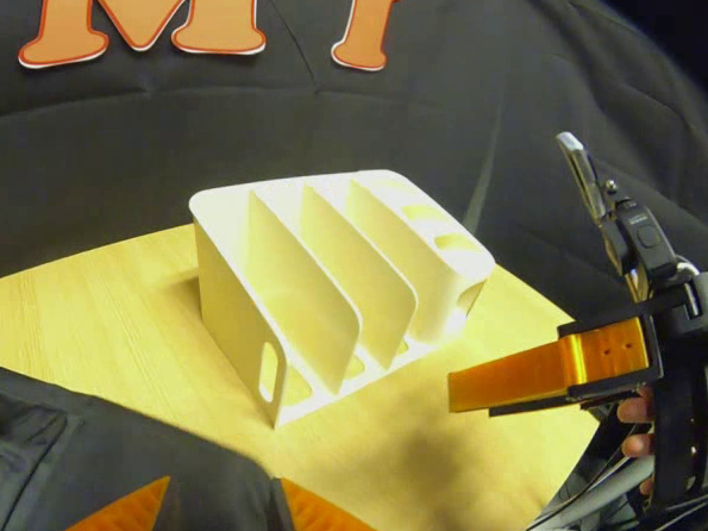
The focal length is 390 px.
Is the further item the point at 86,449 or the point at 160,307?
the point at 160,307

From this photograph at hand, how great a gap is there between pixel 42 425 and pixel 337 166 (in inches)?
31.47

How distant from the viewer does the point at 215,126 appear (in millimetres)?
597

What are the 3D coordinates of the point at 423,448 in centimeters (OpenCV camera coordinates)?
(9.7, 22.9, 39.7)

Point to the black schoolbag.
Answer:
(16, 461)

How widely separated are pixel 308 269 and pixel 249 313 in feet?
0.312

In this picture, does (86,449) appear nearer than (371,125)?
Yes

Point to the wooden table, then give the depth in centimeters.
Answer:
(123, 318), 45.6 centimeters

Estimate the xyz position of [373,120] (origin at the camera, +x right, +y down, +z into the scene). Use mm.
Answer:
(70, -371, 821)

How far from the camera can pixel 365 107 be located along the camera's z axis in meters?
0.779

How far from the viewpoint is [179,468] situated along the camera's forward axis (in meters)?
0.267

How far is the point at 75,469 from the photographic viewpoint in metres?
0.216

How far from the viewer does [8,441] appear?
0.641 ft

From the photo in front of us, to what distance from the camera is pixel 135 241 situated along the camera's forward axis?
0.630 m

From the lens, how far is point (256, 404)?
0.394 meters

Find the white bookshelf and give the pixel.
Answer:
[337,282]

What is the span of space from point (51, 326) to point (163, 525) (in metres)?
0.495

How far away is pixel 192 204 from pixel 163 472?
0.328 m

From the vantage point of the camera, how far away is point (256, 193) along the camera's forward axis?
1.514ft

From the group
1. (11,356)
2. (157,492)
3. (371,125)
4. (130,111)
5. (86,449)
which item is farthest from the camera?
(371,125)
